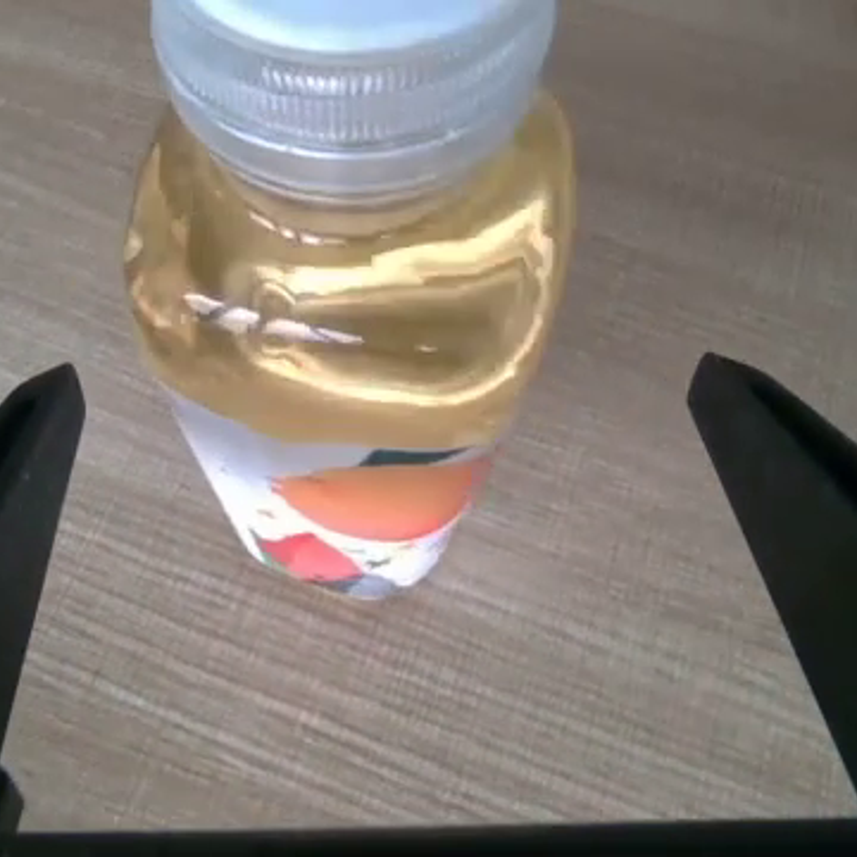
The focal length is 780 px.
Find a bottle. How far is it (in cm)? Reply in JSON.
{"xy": [348, 246], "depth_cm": 8.7}
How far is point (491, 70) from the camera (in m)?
0.070
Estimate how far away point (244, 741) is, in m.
0.209
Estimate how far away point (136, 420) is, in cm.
24.1
